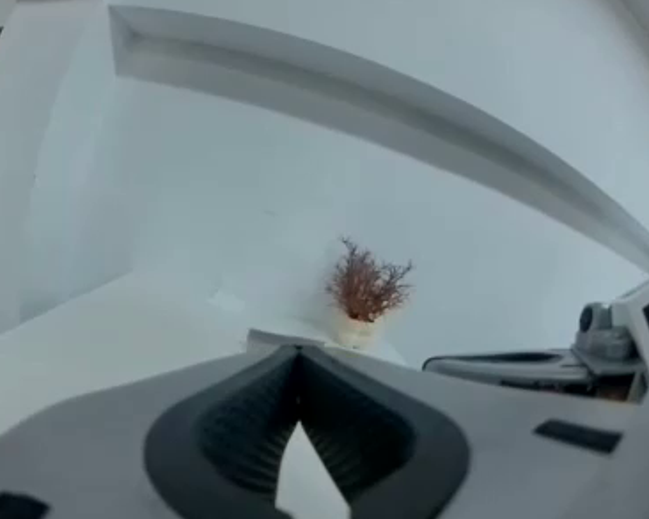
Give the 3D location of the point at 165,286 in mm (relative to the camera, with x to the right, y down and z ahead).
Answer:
(-445, 87, 688)

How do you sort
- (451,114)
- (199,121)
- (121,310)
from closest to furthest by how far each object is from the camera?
(121,310), (199,121), (451,114)

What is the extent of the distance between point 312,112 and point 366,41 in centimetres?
24.7

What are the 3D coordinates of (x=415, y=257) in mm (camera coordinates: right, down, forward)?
(292, -2, 845)

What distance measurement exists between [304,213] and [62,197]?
704mm

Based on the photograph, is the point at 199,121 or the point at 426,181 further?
the point at 426,181

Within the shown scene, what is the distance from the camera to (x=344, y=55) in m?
0.554

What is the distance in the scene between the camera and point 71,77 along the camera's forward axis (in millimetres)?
404

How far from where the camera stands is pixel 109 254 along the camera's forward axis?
661 mm

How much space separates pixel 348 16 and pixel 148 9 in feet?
1.754

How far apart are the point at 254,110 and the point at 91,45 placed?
0.504 metres

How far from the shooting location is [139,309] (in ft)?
1.723

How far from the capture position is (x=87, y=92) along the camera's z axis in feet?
1.571

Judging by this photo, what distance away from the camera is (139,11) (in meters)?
0.421

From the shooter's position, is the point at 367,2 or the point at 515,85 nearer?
the point at 367,2

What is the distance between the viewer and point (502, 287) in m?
0.951

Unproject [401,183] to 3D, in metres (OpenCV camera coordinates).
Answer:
(0.242, -0.231, 0.791)

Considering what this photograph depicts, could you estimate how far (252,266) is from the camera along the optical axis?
29.53 inches

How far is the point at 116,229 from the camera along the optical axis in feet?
2.141

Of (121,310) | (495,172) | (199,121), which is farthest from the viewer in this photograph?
(495,172)

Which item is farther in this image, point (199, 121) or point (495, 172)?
point (495, 172)

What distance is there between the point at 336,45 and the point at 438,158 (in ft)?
1.583

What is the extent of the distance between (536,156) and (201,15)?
3.824 ft
